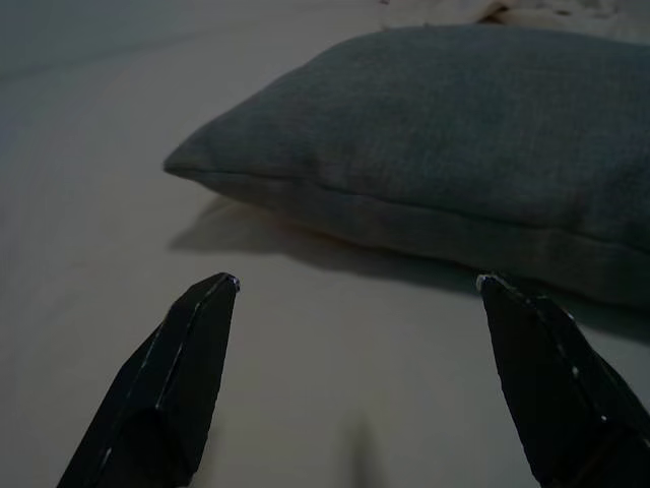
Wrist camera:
the surface at [445, 243] depth value:
23.2 centimetres
estimated 3D distance, the surface at [445, 243] to the surface at [564, 380]:
16.3 centimetres
camera range to the surface at [533, 417]:
8.2 centimetres
Distance (the surface at [533, 417], the surface at [563, 439]):
0.9 centimetres
sensor-to-surface at [563, 439] distance:
7.3 centimetres
the surface at [275, 235] observed depth:
29.4 centimetres
lens-to-surface at [564, 380] distance:
7.3 centimetres
